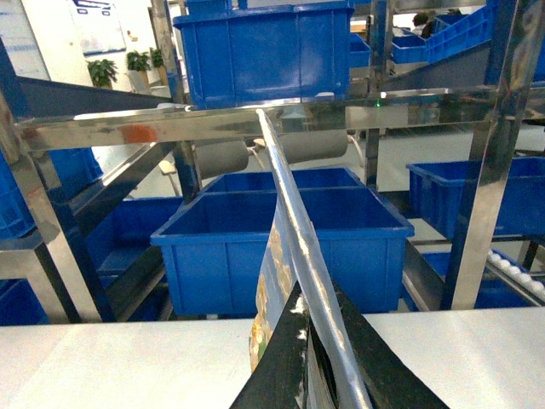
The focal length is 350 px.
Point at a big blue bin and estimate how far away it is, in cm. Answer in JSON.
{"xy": [278, 51], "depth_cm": 66.6}
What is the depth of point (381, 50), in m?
1.017
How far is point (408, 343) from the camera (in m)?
0.513
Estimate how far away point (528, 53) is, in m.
0.386
